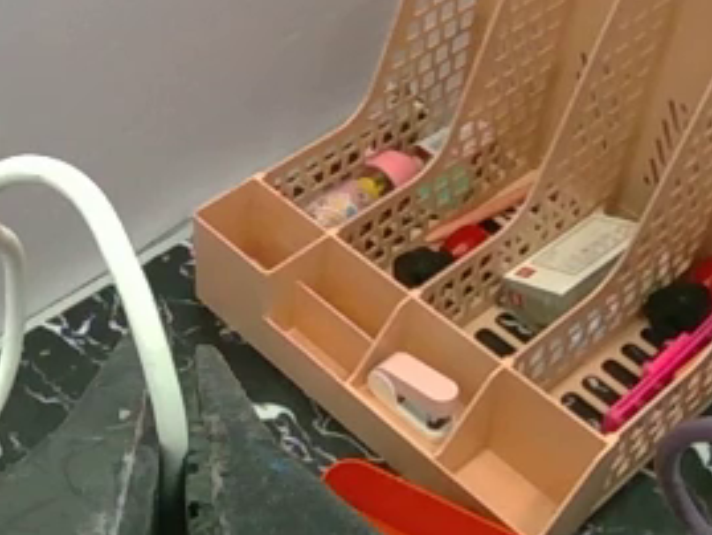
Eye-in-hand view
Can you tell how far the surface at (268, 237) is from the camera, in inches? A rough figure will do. 34
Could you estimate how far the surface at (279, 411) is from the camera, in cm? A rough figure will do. 83
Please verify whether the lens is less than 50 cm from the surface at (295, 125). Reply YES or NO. NO
